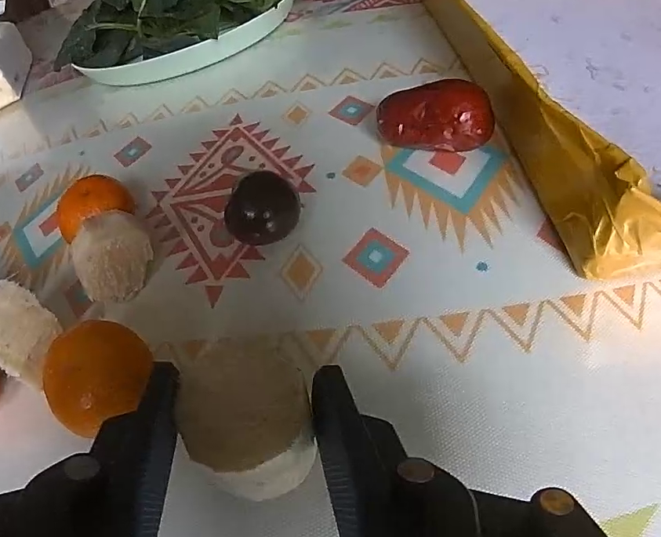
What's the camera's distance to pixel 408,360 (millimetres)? ~138 mm.
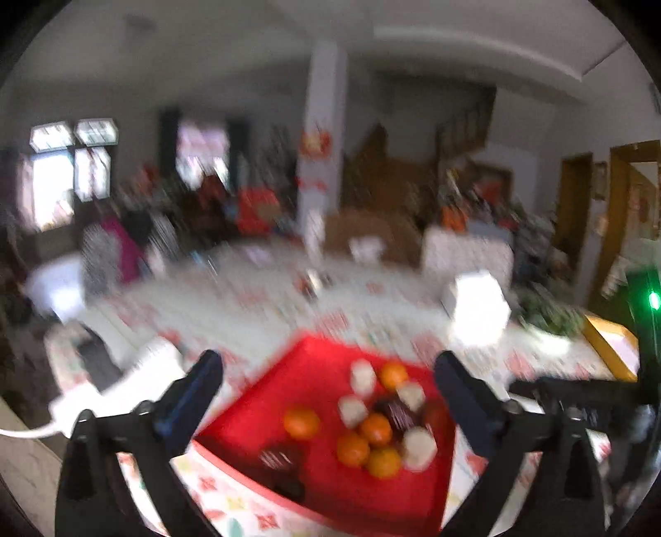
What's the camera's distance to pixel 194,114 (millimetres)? ~3966 mm.
